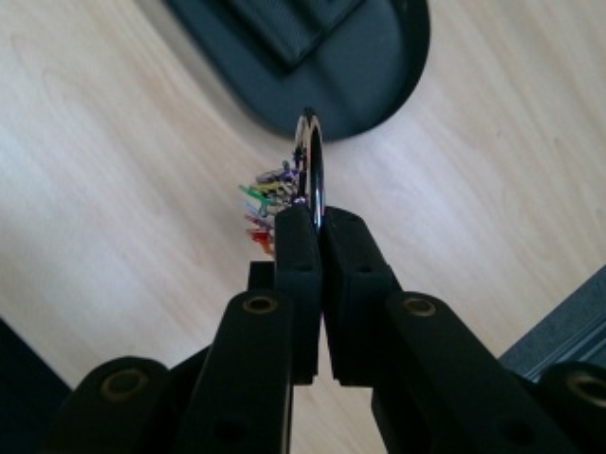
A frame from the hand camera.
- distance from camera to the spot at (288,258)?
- Around 8.4cm
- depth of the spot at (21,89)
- Around 27.3cm
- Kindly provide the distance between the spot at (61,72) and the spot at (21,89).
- Around 2.9cm
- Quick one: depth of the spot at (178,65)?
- Around 29.1cm
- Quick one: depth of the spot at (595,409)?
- Around 5.5cm
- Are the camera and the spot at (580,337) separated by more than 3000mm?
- No
